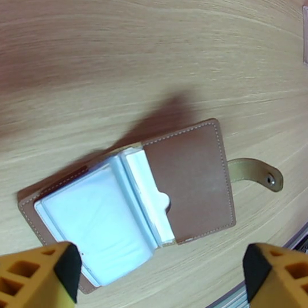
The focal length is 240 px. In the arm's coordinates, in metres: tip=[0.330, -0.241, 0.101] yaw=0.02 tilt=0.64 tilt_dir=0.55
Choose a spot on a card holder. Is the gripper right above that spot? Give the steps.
Card holder: at (192, 180)
Spot straight below the gripper: (96, 192)
Error right in the image ≈ 0.073 m
Error up in the image ≈ 0.001 m
Image right, in the arm's axes = (cos(yaw), sin(yaw)) = (cos(0.02), sin(0.02)) = (1.000, 0.020)
Image up, in the arm's axes = (-sin(yaw), cos(yaw)) = (-0.020, 1.000)
Move = error right × image right + error up × image up = 0.073 × (1.000, 0.020) + 0.001 × (-0.020, 1.000) = (0.073, 0.002) m
New position = tip + move = (0.330, -0.241) + (0.073, 0.002) = (0.403, -0.239) m
Length of the move = √(0.073² + 0.002²) = 0.073 m
Lined up (within 0.02 m)? 0.073 ≥ 0.02, so no
